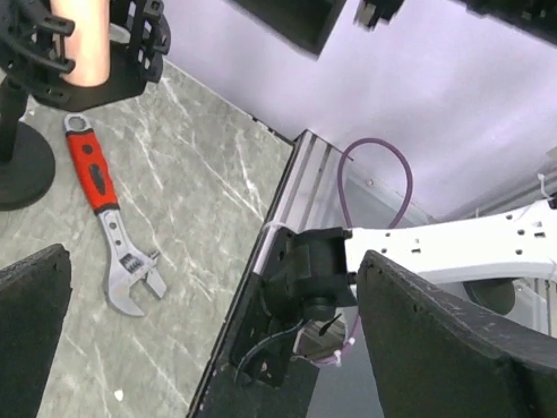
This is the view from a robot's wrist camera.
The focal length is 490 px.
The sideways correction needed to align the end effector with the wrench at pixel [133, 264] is 10.5 centimetres left.
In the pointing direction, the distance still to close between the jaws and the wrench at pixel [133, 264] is 20.1 centimetres.
